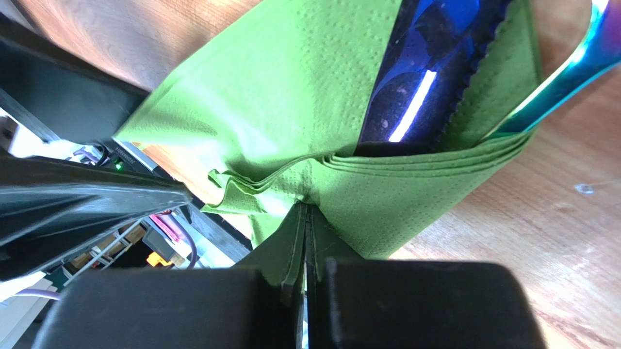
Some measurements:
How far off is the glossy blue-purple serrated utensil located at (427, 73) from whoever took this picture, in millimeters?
67
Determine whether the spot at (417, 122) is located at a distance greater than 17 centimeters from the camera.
No
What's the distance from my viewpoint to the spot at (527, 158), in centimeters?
6.6
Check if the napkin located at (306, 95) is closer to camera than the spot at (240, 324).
No
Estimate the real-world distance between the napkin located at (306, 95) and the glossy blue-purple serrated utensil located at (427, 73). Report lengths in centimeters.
3.6
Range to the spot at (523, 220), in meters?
0.078
